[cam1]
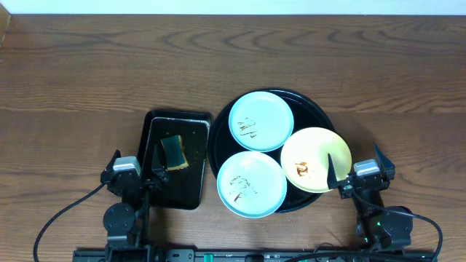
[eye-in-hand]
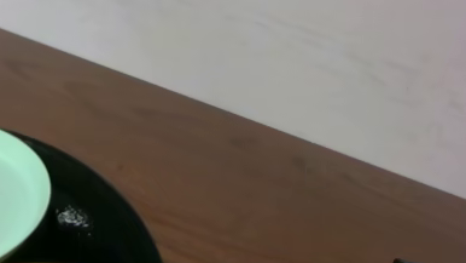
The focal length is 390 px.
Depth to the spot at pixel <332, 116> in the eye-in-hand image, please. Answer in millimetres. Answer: 640 mm
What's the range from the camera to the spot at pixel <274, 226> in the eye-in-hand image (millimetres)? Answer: 416 mm
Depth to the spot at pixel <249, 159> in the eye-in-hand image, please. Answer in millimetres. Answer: 522 mm
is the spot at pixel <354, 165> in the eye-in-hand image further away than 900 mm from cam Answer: nope
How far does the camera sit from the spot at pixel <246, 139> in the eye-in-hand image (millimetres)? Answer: 570 mm
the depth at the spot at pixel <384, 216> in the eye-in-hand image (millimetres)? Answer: 517 mm
